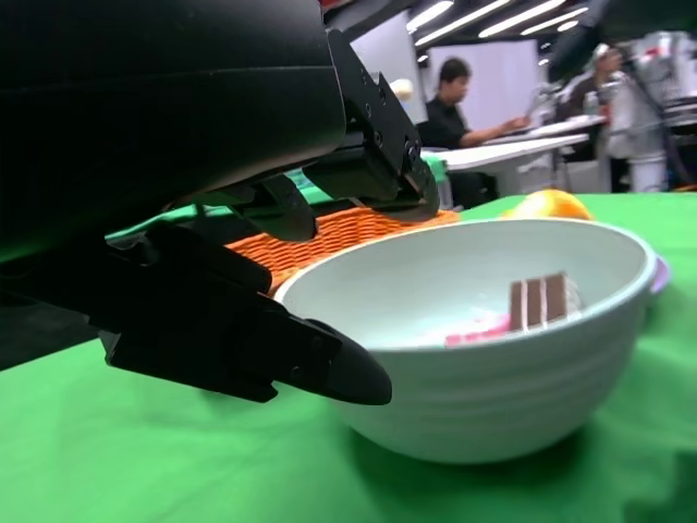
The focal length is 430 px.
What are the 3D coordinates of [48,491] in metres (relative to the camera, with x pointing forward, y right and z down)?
(0.272, -0.198, 0.147)

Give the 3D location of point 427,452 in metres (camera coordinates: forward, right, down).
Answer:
(0.194, 0.032, 0.086)

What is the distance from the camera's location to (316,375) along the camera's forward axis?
0.422ft

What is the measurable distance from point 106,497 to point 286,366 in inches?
8.60

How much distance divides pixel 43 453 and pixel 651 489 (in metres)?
0.39

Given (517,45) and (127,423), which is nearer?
(127,423)

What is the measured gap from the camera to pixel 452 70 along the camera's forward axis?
277.2cm

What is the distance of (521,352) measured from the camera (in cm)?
15.4

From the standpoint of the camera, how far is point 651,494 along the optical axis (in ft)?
0.62

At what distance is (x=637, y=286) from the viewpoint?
169 mm

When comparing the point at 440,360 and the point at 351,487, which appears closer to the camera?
the point at 440,360

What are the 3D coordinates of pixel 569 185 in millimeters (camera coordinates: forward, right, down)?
(4064, 2032, -735)

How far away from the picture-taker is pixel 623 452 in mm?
210

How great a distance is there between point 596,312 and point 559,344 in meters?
0.02

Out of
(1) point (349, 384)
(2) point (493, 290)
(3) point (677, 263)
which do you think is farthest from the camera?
(3) point (677, 263)

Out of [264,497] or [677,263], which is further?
[677,263]

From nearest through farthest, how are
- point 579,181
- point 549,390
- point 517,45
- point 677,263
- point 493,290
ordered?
point 549,390 < point 493,290 < point 677,263 < point 579,181 < point 517,45

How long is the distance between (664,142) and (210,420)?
3.16m

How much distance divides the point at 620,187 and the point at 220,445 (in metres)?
3.88

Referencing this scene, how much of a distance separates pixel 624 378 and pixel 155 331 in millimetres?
277

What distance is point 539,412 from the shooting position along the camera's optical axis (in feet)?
0.56

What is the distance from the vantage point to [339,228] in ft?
1.83

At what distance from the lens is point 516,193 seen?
152.0cm
